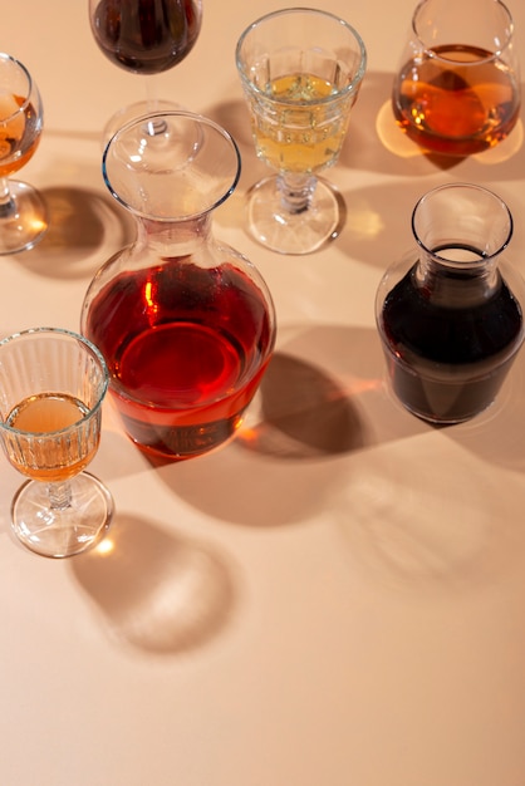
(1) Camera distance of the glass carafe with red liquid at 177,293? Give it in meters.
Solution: 1.137 meters
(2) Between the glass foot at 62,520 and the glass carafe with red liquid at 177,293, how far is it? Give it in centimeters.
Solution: 15.9 centimeters
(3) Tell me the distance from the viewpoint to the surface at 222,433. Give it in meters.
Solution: 1.136 meters
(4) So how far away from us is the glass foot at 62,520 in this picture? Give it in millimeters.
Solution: 1117 millimeters
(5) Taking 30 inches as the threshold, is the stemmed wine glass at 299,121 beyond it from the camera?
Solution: yep
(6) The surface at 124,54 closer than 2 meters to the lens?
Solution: yep
